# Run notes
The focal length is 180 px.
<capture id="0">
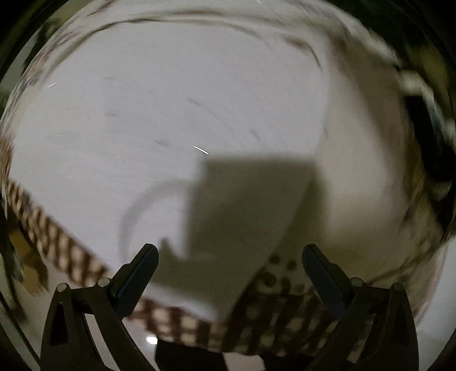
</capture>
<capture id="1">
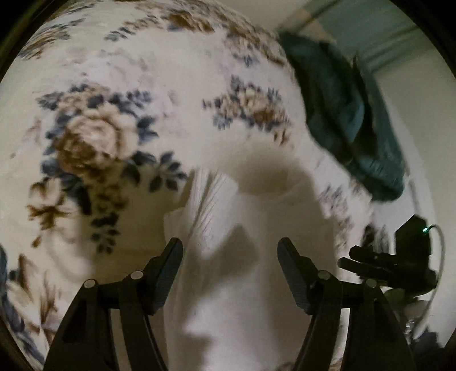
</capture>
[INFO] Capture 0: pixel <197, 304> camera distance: 13.7 cm
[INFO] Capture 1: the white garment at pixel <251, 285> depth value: 19.1 cm
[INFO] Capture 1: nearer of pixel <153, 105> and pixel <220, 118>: Pixel <153, 105>
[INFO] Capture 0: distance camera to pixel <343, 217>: 15.8 cm
